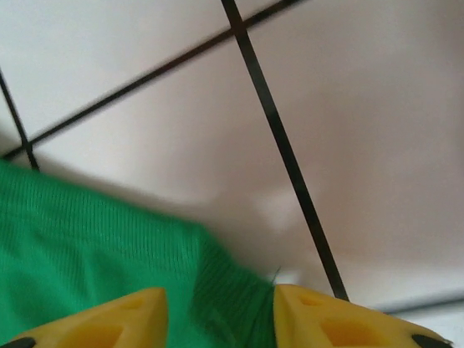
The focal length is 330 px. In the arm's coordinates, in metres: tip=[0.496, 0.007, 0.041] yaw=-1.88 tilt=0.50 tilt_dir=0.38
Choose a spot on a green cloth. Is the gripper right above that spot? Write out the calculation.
Green cloth: pixel (42, 248)
Spot straight below the gripper: (240, 275)
Error right in the picture ≈ -0.083 m
Error up in the picture ≈ 0.004 m
Picture right, in the arm's axes = (cos(yaw), sin(yaw)) = (cos(-1.88), sin(-1.88)) = (-0.304, -0.953)
Picture up, in the arm's axes = (-sin(yaw), cos(yaw)) = (0.953, -0.304)
Move = error right · picture right + error up · picture up = -0.083 · (-0.304, -0.953) + 0.004 · (0.953, -0.304) = (0.029, 0.078) m
Goal = tip + move = (0.496, 0.007) + (0.029, 0.078) = (0.525, 0.085) m
Length of the move = √(0.029² + 0.078²) = 0.083 m
Lined up (within 0.02 m)? 0.083 ≥ 0.02, so no
